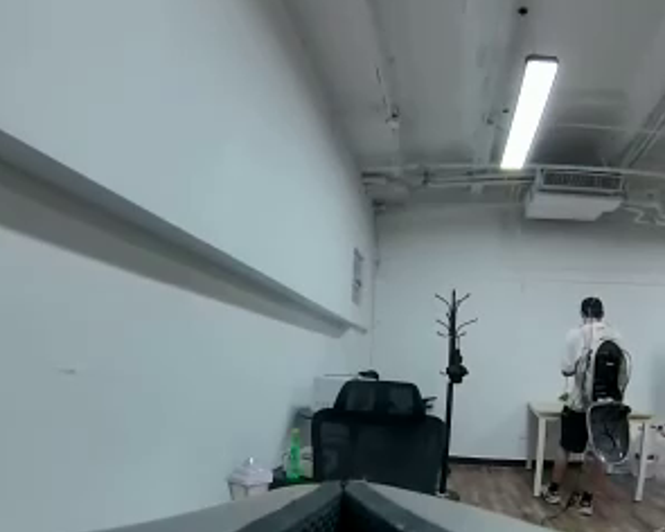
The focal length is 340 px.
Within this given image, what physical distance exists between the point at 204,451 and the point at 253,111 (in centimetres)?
161.1

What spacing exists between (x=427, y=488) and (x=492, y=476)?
101.76 inches

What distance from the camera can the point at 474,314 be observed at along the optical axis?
12.408 feet

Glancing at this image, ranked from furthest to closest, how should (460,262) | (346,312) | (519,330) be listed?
(460,262)
(519,330)
(346,312)

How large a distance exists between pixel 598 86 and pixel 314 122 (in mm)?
2487

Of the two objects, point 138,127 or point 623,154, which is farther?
point 623,154

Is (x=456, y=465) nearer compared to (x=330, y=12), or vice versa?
(x=330, y=12)

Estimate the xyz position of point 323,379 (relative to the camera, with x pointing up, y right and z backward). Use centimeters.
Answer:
(-76.8, -6.4, -221.7)

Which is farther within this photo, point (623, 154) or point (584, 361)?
point (623, 154)

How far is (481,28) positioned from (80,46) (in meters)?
2.381

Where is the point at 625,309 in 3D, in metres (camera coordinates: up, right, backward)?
(-0.408, 3.435, -3.233)

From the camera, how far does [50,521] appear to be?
2.078 ft

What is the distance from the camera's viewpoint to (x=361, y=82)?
2.556m

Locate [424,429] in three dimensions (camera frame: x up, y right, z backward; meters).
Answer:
(-0.617, 0.354, -1.174)

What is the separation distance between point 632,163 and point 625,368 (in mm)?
2626

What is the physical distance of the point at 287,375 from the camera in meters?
2.223

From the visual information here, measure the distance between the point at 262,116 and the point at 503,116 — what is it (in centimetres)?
240.3

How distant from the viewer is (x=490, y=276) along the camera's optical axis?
3843 mm

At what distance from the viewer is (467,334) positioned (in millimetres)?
3741

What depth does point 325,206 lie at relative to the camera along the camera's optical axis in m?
2.599

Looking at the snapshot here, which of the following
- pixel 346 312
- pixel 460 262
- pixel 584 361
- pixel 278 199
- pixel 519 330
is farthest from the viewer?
pixel 460 262

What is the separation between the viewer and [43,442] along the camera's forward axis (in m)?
0.693

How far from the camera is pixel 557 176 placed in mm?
3174
